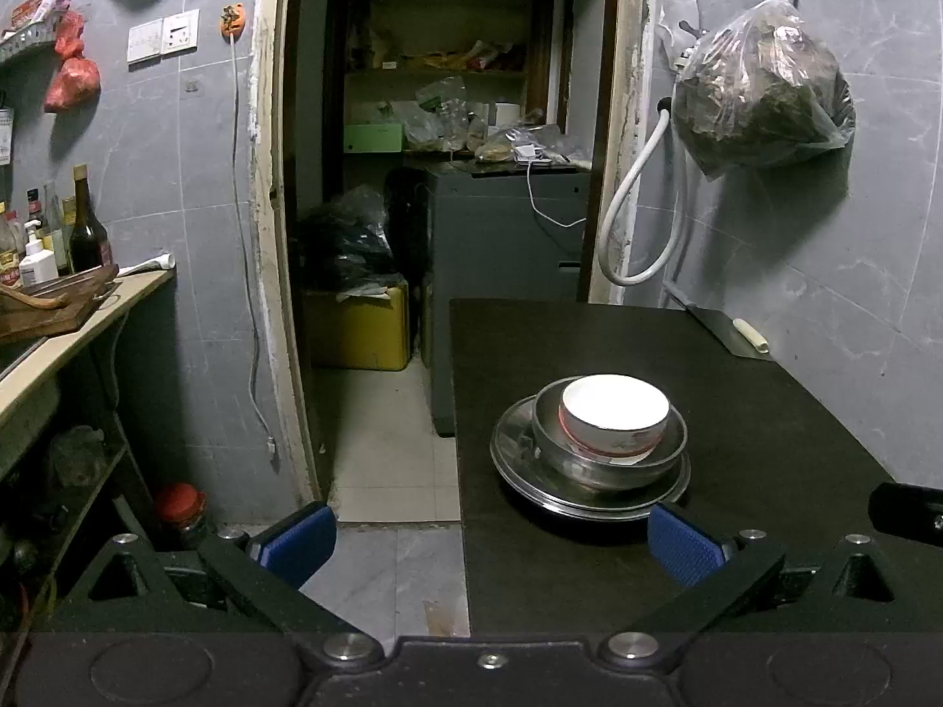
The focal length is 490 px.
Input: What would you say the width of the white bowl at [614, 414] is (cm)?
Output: around 8.3 cm
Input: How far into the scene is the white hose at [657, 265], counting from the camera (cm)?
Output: around 92.6 cm
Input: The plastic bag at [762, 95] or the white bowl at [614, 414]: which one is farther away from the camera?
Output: the plastic bag
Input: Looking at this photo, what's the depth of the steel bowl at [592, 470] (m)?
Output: around 0.345 m
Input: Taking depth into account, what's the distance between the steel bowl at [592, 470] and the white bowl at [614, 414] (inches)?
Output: around 1.9 in
